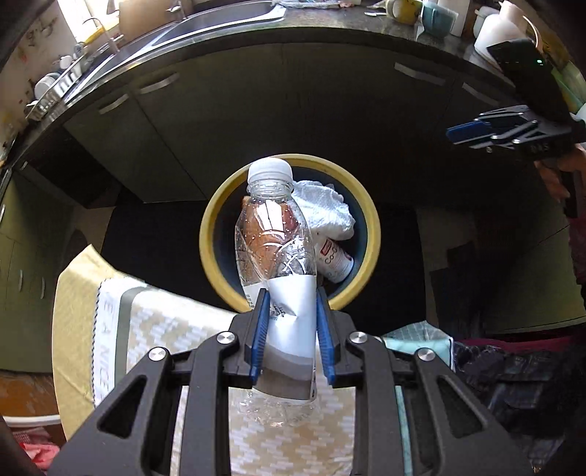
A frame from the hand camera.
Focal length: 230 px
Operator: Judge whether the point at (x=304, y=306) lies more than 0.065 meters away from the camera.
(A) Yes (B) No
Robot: (A) Yes
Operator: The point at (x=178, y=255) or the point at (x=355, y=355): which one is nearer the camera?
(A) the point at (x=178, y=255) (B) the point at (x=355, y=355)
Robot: (B) the point at (x=355, y=355)
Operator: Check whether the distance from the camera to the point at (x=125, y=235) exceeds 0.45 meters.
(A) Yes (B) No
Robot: (A) Yes
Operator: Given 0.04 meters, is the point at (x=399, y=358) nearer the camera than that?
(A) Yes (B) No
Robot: (B) No
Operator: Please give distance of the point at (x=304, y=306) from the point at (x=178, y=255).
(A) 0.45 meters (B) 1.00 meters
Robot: (B) 1.00 meters
